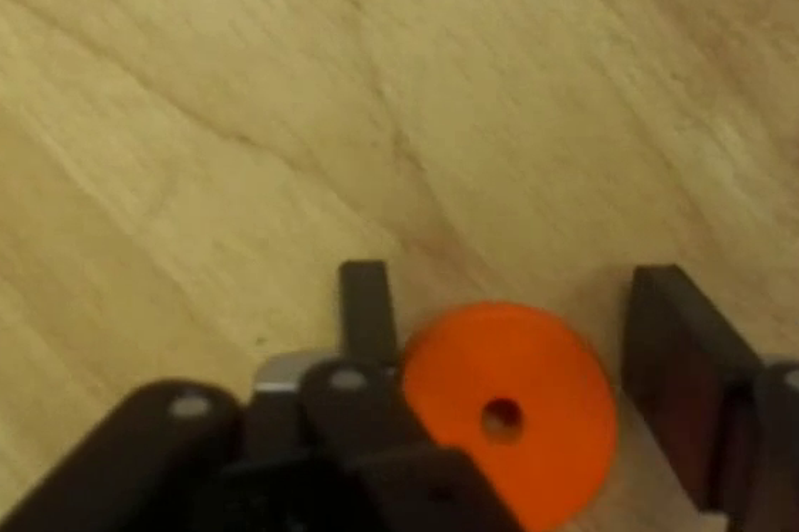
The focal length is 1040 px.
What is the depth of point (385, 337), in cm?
14.1
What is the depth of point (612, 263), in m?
0.17
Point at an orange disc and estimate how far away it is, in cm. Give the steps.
Location: (506, 387)
Endpoints: (438, 320), (601, 481)
Apparent size = √((601 - 438)² + (481 - 320)²) = 229 px
Actual size ≈ 3.5 cm
Distance = focal length × actual size / apparent size = 1040 × 3.5 / 229 = 15.9 cm
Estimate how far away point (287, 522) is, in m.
0.12
